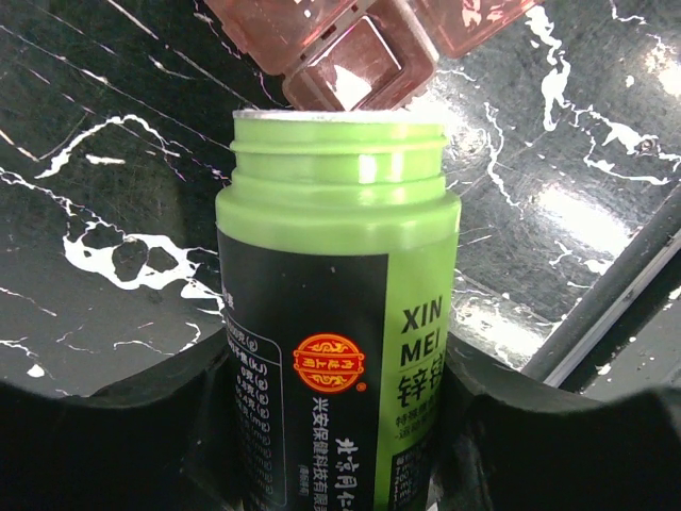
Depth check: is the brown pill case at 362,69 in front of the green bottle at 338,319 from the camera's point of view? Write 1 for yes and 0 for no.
0

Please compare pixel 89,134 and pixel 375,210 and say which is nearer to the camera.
pixel 375,210

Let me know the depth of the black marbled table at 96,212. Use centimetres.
13.7 centimeters

